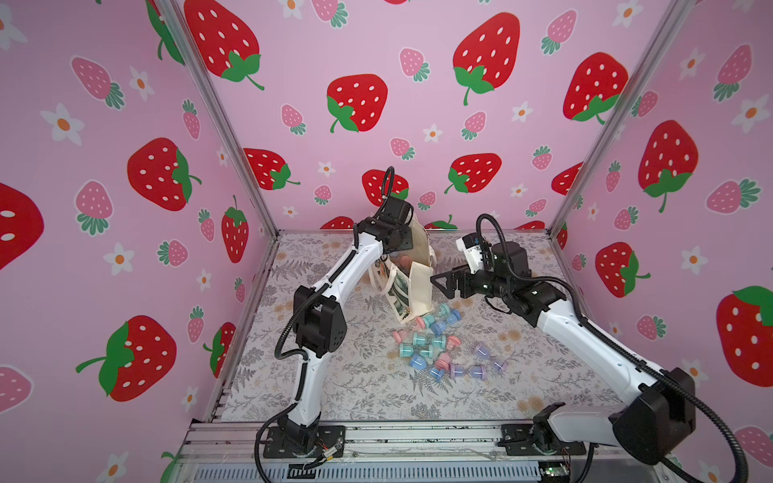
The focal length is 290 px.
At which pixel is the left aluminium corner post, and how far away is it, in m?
(205, 81), 0.799 m
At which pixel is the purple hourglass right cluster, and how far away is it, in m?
(482, 351), 0.882 m
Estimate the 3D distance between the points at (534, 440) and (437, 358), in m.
0.31
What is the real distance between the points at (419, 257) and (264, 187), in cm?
64.3
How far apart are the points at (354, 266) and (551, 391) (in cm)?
67.9
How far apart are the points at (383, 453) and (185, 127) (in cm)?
98.1
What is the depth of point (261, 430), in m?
0.68
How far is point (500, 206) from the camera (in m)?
1.18
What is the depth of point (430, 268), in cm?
81.2
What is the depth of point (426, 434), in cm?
77.7
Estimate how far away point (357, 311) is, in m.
1.00
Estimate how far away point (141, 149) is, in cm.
63.3
